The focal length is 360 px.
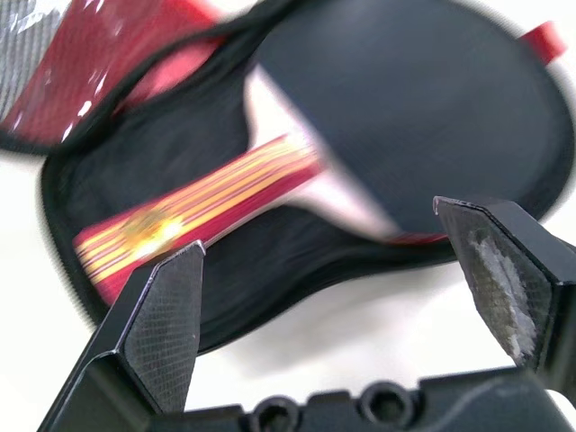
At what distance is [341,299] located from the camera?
154 millimetres

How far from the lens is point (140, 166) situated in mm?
155

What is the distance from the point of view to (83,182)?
150 millimetres

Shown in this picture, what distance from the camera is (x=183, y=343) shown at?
0.083m

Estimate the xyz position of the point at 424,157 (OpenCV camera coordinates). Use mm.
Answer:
(70, -30, 176)

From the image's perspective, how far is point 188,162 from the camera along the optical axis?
15.8cm

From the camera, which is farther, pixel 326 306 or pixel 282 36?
pixel 282 36

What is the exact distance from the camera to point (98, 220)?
142 millimetres

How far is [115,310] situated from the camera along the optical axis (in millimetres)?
68

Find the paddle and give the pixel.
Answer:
[406,98]

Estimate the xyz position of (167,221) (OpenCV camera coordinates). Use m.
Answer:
(-0.044, 0.002, 0.136)

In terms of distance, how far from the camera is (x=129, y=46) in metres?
0.181

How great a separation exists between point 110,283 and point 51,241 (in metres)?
0.038

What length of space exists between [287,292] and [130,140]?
3.84 inches

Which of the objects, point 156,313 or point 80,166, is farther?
point 80,166

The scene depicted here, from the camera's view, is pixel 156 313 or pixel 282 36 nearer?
pixel 156 313

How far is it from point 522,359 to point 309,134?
0.127m
